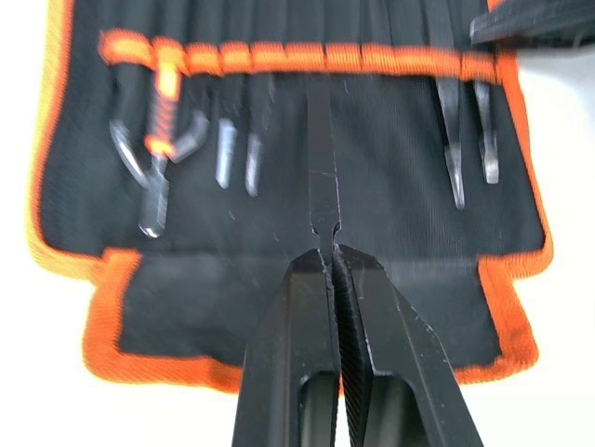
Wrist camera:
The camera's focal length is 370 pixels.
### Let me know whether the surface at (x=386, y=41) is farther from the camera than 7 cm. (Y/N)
Y

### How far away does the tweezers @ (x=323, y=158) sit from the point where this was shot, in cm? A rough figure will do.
11

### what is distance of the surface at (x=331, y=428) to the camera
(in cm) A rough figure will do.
6

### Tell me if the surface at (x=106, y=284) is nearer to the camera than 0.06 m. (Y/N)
N

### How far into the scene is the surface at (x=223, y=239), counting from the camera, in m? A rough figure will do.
0.14

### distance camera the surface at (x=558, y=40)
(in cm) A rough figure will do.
16

